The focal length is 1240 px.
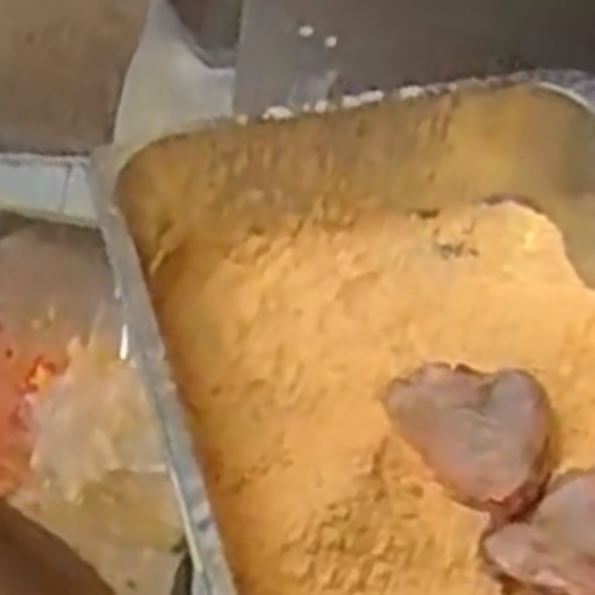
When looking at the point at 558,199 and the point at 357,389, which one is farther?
the point at 558,199

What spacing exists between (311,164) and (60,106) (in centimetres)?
89.1

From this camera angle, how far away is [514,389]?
731 millimetres

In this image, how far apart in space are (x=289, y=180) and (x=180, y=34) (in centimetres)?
120.1

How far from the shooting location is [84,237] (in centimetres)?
153.1

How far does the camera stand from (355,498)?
0.683 meters

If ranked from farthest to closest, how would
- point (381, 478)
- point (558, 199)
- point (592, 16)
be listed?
1. point (592, 16)
2. point (558, 199)
3. point (381, 478)

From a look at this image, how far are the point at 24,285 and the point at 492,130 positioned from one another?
0.894m

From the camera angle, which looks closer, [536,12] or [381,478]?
[381,478]

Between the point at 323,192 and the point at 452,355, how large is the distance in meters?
0.145

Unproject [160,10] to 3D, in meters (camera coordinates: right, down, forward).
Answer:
(-0.222, -0.462, 2.019)

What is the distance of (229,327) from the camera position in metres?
0.804

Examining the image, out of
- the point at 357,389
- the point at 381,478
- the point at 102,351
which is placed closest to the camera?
the point at 381,478

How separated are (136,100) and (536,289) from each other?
1.349 metres

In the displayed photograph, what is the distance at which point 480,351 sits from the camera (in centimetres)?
78.4

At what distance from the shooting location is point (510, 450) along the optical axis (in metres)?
0.701

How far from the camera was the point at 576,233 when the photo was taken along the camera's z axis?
33.44 inches

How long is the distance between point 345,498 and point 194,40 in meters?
1.385

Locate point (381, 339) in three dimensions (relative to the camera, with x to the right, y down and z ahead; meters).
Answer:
(0.052, 0.026, 0.780)

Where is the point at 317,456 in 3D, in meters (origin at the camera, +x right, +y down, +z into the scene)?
(0.011, 0.090, 0.703)

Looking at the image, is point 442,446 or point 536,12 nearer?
point 442,446

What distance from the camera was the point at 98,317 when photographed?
1581 millimetres

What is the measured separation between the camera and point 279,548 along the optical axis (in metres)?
0.658
